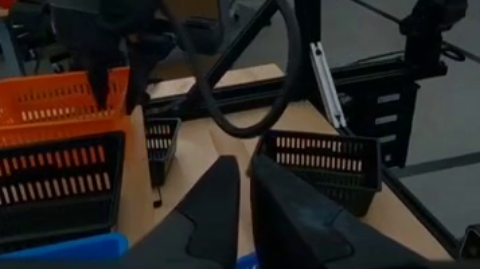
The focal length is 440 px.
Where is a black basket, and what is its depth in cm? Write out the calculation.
Location: (334, 160)
Edges: (292, 132), (380, 187)
Size in pixels = sqrt((380 - 292)^2 + (187 - 132)^2) = 104 px
Physical size ≈ 14.0 cm
Depth = focal length * physical size / size in pixels = 440 * 14.0 / 104 = 59.2 cm
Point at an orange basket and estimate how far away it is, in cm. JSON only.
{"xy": [32, 110], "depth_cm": 47.1}
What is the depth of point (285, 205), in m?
0.078
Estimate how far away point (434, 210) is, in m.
1.772
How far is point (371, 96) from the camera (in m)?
0.835
